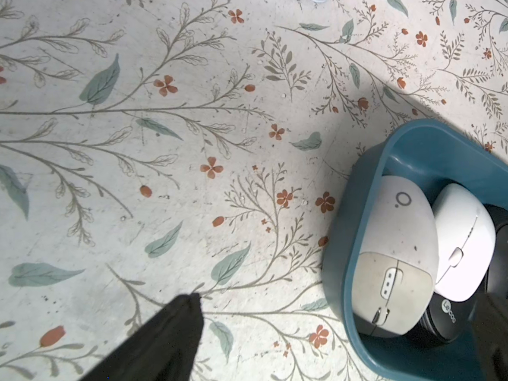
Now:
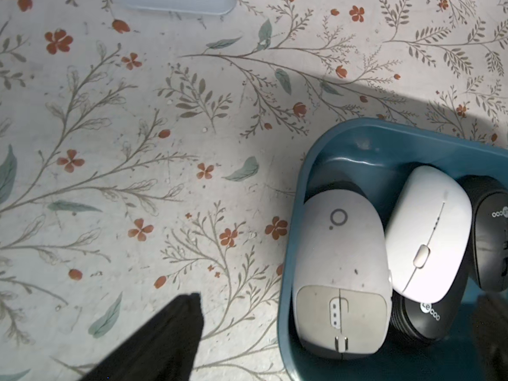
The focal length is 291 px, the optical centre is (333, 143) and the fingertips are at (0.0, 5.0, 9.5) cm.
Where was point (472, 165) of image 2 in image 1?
[496, 194]
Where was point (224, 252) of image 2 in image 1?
[278, 211]
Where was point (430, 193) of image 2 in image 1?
[465, 206]
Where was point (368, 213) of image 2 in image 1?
[426, 203]
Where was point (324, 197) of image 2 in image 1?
[391, 180]
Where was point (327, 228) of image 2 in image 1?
[393, 205]
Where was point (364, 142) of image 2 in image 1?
[420, 145]
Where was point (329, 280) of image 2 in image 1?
[391, 250]
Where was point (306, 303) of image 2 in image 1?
[364, 267]
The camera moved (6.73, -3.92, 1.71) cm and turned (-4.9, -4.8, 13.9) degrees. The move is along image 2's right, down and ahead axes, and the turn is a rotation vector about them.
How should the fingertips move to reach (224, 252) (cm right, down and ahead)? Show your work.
Match in image 1: (278, 211)
Lens distortion: small
Without the rotation = (278, 211) rotated by (4.9, 4.8, -13.9) degrees = (318, 193)
Shift in x = 318 - 224 = 94 px
Pixels from centre = 318 - 333 = -15 px
Depth = (focal length × move right - pixels from centre × move ahead) / shift = (291 × 6.73 - (-15) × 1.71) / 94 = (1958.43 - (-25.65)) / 94 = 1984.08 / 94 = 21.1 cm
Right of the camera ≈ -8.0 cm
Down from the camera ≈ 7.4 cm
From the fingertips = (right, down, depth) - fingertips = (-8.0, 7.4, 21.1) - (0.0, 5.0, 9.5) = (-8.0, 2.4, 11.6) cm
Between the fingers? no
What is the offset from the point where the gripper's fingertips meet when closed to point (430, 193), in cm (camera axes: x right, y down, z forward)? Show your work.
Match in image 1: (465, 206)
Lens distortion: small
Without the rotation = (465, 206) rotated by (4.9, 4.8, -13.9) degrees = (503, 145)
Shift in x = 503 - 430 = 73 px
Pixels from centre = 503 - 333 = 170 px
Depth = (focal length × move right - pixels from centre × move ahead) / shift = (291 × 6.73 - 170 × 1.71) / 73 = (1958.43 - 290.7) / 73 = 1667.73 / 73 = 22.8 cm
Right of the camera ≈ 7.6 cm
Down from the camera ≈ 3.7 cm
From the fingertips = (right, down, depth) - fingertips = (7.6, 3.7, 22.8) - (0.0, 5.0, 9.5) = (7.6, -1.3, 13.3) cm
Between the fingers? no
